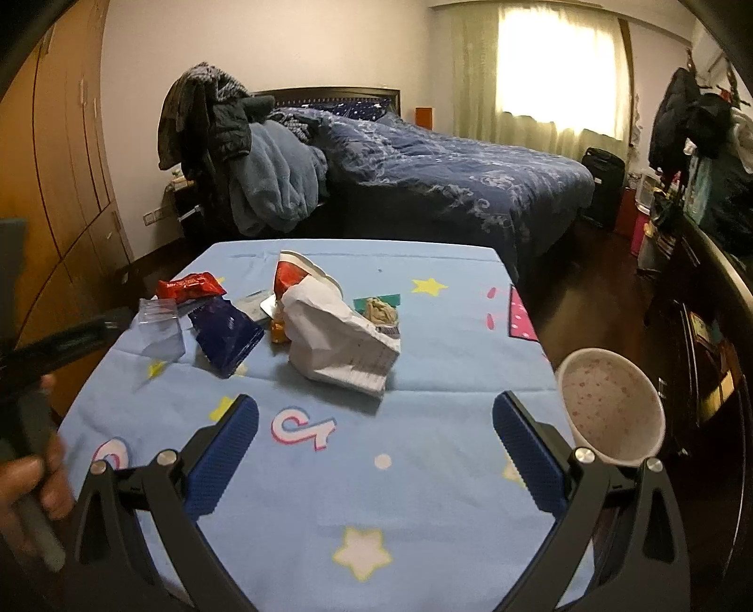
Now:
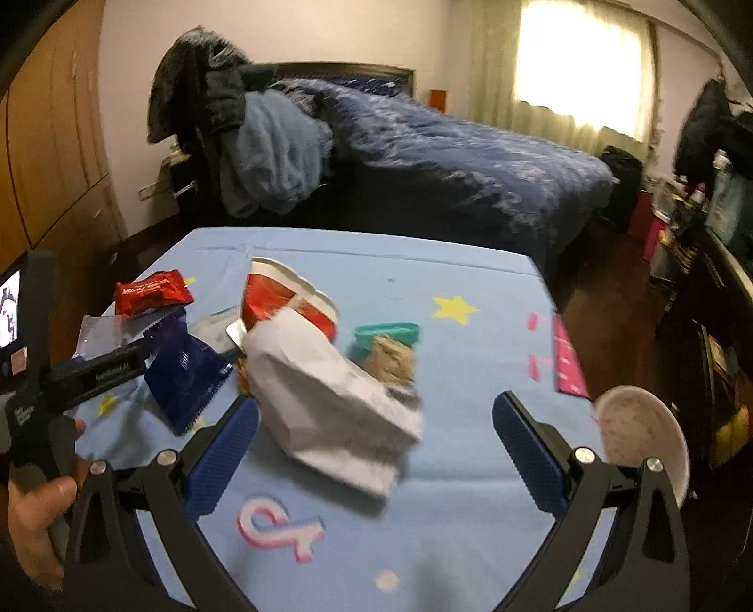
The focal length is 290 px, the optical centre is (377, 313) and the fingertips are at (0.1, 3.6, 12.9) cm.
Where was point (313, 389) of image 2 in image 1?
[328, 321]
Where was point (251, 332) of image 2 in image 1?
[285, 293]
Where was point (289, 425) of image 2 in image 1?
[312, 347]
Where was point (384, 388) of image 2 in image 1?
[375, 326]
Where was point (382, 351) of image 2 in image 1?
[373, 306]
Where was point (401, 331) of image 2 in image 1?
[387, 297]
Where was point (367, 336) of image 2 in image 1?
[362, 301]
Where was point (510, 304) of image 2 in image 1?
[474, 282]
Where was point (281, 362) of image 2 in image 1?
[308, 304]
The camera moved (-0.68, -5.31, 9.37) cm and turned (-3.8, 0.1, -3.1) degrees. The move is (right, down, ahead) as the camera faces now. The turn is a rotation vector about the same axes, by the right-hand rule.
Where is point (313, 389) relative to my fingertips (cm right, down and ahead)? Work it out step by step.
Same point in image 1: (328, 321)
Lens distortion: small
With the camera's turn undone = (328, 321) rotated by (3.8, -0.1, 3.1) degrees = (328, 299)
Parallax in y = 299 - 389 = -90 px
Pixels from centre = 299 - 313 = -14 px
Depth = (focal length * move down - pixels from centre * move ahead) / parallax = (290 * (-5.31) - (-14) * 9.37) / (-90) = (-1539.9 - (-131.18)) / (-90) = -1408.72 / (-90) = 15.7 cm
Right of the camera ~ -3.6 cm
Down from the camera ~ 4.3 cm
Offset = (right, down, depth) - fingertips = (-3.6, 4.3, 15.7) - (0.1, 3.6, 12.9) = (-3.7, 0.7, 2.8) cm
Would the fingertips close on that exact spot? no
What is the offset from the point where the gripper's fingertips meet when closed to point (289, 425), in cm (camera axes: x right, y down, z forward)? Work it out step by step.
Same point in image 1: (312, 347)
Lens distortion: too large to triangulate
Estimated depth ~ 14.7 cm
Right of the camera ~ -4.9 cm
Down from the camera ~ 6.2 cm
Offset = (right, down, depth) - fingertips = (-4.9, 6.2, 14.7) - (0.1, 3.6, 12.9) = (-5.0, 2.6, 1.8) cm
Would the fingertips close on that exact spot? no
